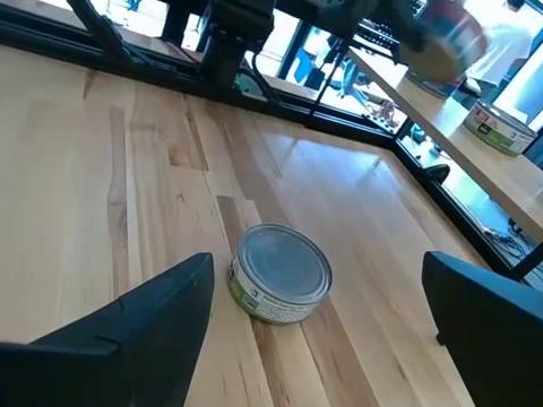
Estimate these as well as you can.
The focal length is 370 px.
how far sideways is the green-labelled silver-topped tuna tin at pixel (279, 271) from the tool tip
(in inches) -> 0.7 inches to the left
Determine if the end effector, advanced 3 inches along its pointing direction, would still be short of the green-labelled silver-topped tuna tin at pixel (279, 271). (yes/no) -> Yes
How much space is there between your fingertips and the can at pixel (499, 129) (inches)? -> 16.9 inches
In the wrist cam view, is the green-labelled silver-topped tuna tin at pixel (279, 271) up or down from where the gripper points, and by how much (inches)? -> 3.9 inches down
